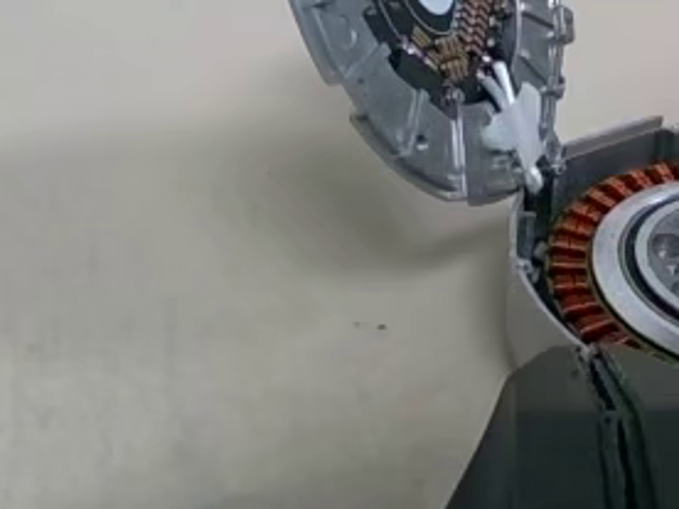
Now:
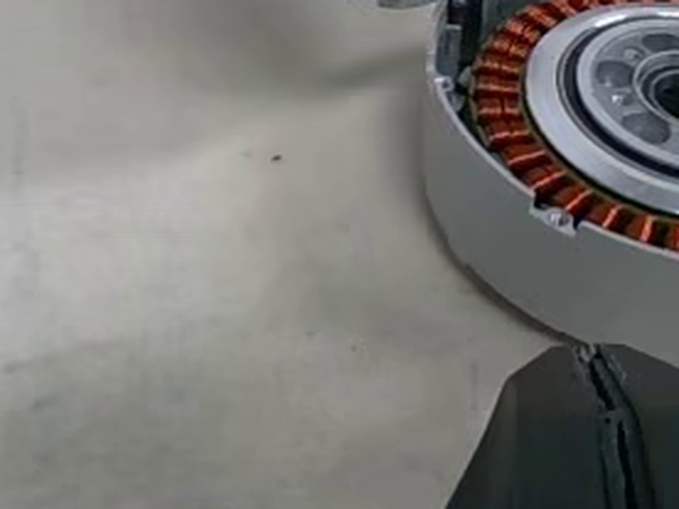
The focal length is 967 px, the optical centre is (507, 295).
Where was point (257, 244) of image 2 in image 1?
[370, 405]
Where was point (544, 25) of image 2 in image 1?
[605, 206]
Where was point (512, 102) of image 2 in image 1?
[582, 276]
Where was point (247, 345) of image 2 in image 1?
[367, 494]
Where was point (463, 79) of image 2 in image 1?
[538, 254]
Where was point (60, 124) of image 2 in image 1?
[202, 306]
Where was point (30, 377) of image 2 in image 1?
out of view
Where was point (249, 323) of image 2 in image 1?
[368, 475]
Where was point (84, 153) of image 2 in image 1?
[223, 331]
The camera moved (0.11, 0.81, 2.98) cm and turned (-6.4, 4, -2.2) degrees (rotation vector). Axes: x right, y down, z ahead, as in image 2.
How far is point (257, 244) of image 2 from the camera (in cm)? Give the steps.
Same point in image 1: (370, 405)
Lens distortion: small
With the camera's turn undone = (370, 405) rotated by (6.4, -4, 2.2) degrees = (299, 291)
Parallax in y = 291 − 244 = 47 px
Pixels from centre = 291 − 295 = -4 px
Depth = (focal length × move down − pixels from centre × move ahead) / parallax = (967 × 0.81 − (-4) × 2.98) / 47 = (783.27 − (-11.92)) / 47 = 795.19 / 47 = 16.9 cm
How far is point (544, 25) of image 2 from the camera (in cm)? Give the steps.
Same point in image 1: (605, 206)
Lens distortion: small
With the camera's turn undone = (605, 206) rotated by (6.4, -4, 2.2) degrees = (544, 99)
Parallax in y = 99 − 25 = 74 px
Pixels from centre = 99 − 295 = -196 px
Depth = (focal length × move down − pixels from centre × move ahead) / parallax = (967 × 0.81 − (-196) × 2.98) / 74 = (783.27 − (-584.08)) / 74 = 1367.35 / 74 = 18.5 cm
